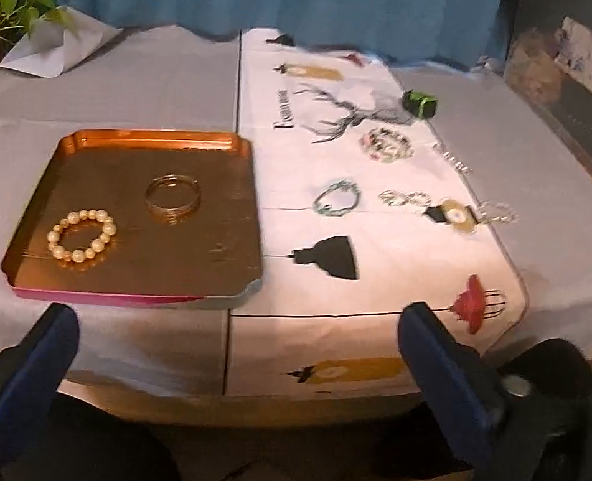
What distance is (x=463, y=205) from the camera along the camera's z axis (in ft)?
1.510

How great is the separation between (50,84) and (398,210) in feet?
1.981

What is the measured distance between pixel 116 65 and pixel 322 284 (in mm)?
564

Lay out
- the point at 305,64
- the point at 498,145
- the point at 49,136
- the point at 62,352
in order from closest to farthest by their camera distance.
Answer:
the point at 62,352 → the point at 49,136 → the point at 498,145 → the point at 305,64

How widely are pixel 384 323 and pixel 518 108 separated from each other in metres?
0.670

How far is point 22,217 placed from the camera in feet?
1.039

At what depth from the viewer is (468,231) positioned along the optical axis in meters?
0.427

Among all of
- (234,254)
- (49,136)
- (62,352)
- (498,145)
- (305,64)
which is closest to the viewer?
(62,352)

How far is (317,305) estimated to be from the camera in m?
0.332

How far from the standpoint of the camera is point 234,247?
0.360 metres

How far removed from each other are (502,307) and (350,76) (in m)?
0.509

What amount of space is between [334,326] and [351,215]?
0.452 ft

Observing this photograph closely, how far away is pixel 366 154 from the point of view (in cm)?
49.9

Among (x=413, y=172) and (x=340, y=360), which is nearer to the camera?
(x=340, y=360)

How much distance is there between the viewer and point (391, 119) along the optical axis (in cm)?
58.1

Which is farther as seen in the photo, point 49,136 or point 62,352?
point 49,136

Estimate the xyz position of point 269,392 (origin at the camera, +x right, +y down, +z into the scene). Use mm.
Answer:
(-25, 173, 409)

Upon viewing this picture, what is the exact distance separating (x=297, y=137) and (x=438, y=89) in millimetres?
391

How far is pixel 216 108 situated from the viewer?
52.8 centimetres

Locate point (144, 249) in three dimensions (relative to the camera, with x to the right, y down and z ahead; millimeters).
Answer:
(-141, 11, 340)

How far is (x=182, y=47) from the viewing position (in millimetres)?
680

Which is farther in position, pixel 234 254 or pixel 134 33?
pixel 134 33

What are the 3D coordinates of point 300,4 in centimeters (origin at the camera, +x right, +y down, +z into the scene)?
(2.3, -47.2, 67.1)
